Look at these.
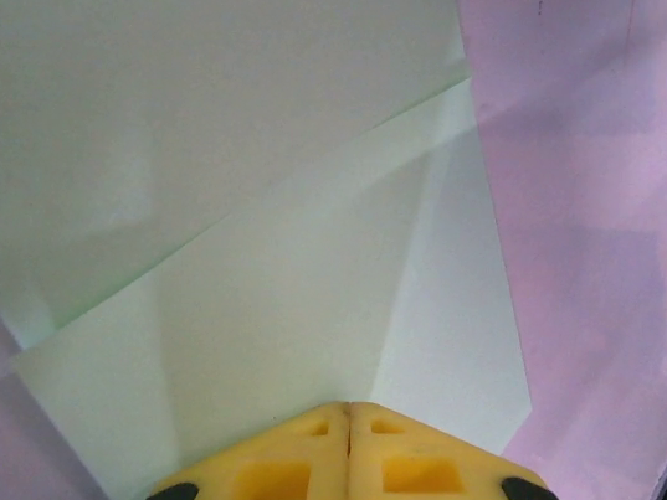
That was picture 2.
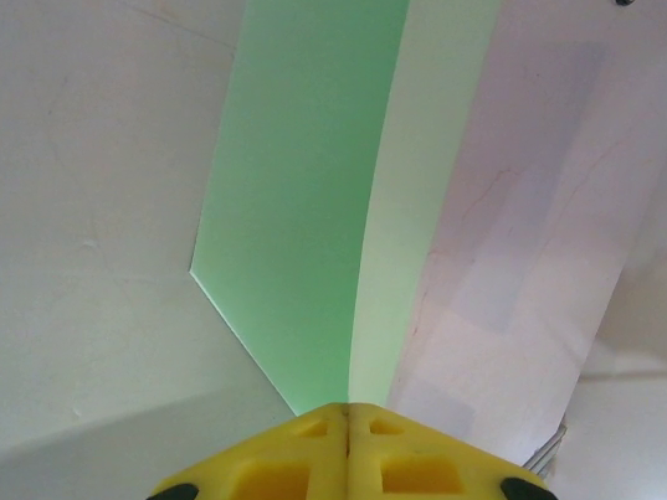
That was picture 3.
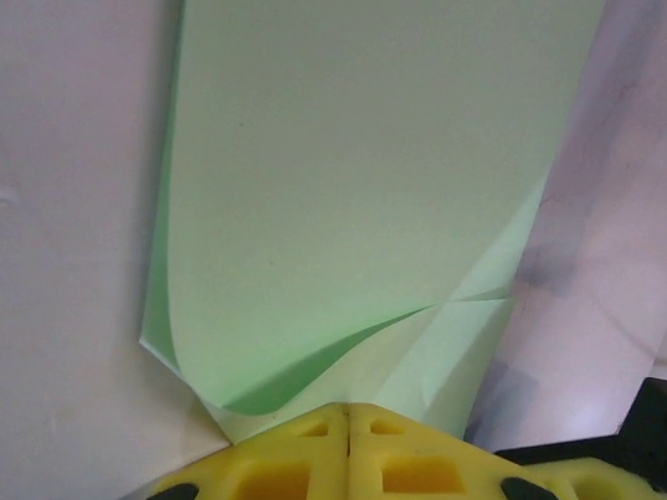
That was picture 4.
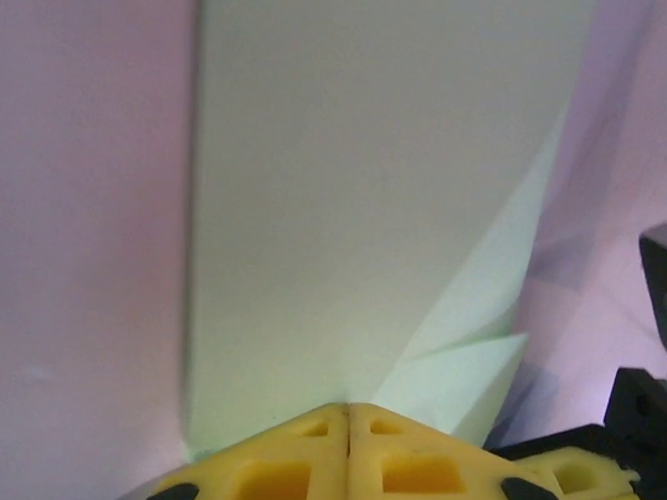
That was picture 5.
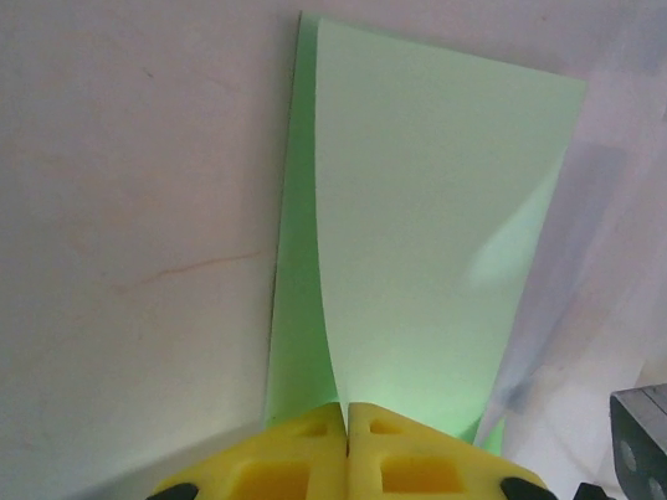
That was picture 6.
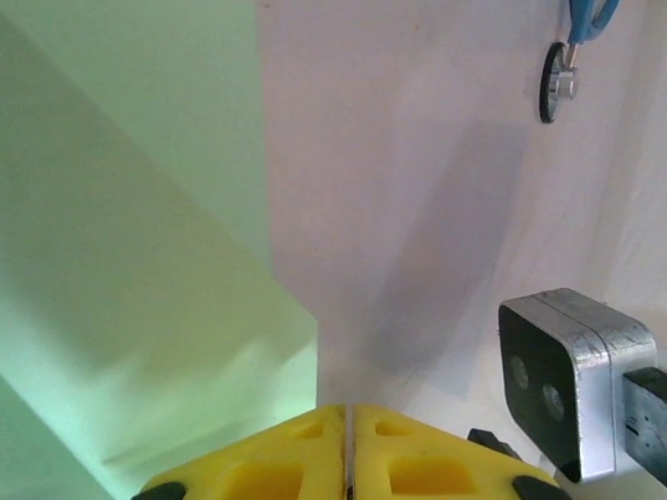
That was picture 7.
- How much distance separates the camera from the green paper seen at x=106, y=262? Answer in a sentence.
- Its depth is about 3.2 inches.
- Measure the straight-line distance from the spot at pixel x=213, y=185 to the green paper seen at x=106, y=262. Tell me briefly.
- 1.0 inches or so.
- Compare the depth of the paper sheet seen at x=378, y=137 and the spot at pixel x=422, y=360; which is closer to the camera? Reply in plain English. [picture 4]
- The paper sheet seen at x=378, y=137, by the look of it.
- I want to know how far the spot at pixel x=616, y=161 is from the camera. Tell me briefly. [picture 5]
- 7.1 inches, roughly.
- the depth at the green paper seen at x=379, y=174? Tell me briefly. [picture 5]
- 3.1 inches, roughly.
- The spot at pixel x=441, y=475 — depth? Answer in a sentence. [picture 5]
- It's about 2.8 inches away.
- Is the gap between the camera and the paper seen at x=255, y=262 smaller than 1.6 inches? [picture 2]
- no
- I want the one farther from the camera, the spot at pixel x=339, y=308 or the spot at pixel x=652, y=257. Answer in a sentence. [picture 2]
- It's the spot at pixel x=652, y=257.
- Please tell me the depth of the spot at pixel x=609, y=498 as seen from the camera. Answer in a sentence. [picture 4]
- Its depth is about 4.3 inches.
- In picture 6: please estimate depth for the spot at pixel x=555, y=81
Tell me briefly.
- Depth: 4.9 inches.
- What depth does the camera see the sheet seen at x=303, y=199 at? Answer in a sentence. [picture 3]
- It's roughly 4.8 inches from the lens.
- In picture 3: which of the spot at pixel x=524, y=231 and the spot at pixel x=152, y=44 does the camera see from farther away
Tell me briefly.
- Farther: the spot at pixel x=524, y=231
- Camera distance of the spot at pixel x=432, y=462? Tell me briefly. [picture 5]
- Around 2.8 inches.
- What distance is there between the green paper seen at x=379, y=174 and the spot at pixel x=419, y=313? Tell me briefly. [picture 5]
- Approximately 1.4 inches.
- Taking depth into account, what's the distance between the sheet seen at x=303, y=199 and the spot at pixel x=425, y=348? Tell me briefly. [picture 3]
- About 4.6 inches.
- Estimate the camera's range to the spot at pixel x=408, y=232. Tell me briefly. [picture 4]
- Estimated at 3.6 inches.
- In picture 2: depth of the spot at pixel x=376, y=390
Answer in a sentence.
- It's 4.0 inches away.
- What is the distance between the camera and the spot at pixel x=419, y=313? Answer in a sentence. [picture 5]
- It's about 3.9 inches away.
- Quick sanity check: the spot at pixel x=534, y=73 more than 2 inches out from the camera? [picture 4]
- yes
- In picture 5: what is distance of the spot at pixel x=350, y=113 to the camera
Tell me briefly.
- Maybe 2.7 inches.
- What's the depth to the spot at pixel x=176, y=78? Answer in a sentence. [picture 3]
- It's 3.5 inches away.
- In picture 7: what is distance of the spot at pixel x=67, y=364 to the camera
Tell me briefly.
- Looks like 3.1 inches.
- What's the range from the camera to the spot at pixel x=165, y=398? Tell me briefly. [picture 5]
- Around 2.4 inches.
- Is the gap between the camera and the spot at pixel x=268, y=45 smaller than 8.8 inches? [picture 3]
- yes
